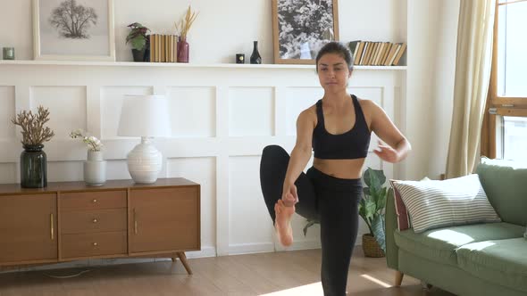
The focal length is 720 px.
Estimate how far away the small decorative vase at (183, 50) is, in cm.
544.5
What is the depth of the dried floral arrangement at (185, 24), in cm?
549.6
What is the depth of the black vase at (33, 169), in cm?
488.7
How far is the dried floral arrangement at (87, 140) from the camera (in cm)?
509.0
